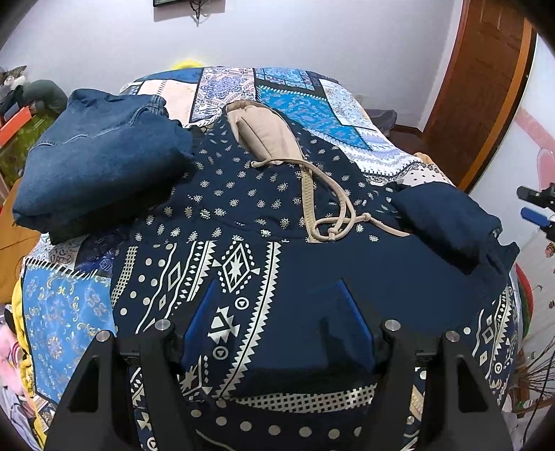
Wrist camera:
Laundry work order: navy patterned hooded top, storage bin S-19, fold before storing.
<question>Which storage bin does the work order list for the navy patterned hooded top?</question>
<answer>The work order lists storage bin S-19.</answer>
<question>From where the camera is, is the patchwork quilt at x=299, y=102 the more distant one compared to the patterned navy hoodie at x=242, y=253?</question>
<answer>Yes</answer>
<question>Estimate the true distance between the patchwork quilt at x=299, y=102 and the folded sleeve at x=449, y=224. No need to be exact. Tell me briefly.</question>
<answer>Straight line: 19 in.</answer>
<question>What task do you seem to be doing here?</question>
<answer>Folding clothes on a bed</answer>
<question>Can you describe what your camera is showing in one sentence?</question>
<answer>A dark navy patterned garment with a hood and drawstring is spread out on a bed with a patchwork quilt, with folded denim beside it and two dark grippers with blue edges in the foreground.</answer>
<question>How far into the scene is the spot at pixel x=302, y=182, counting from the camera? No need to be exact. Tell me briefly.</question>
<answer>Close to 9 in.</answer>
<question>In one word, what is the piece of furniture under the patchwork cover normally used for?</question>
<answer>Sleeping</answer>
